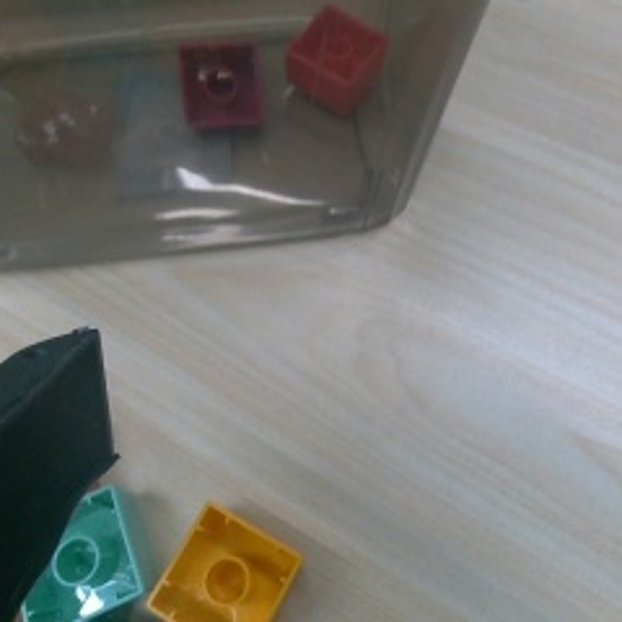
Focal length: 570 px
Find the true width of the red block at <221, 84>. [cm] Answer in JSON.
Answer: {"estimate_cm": 3.2}
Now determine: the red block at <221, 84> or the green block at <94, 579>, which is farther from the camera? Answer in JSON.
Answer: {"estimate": "red block"}
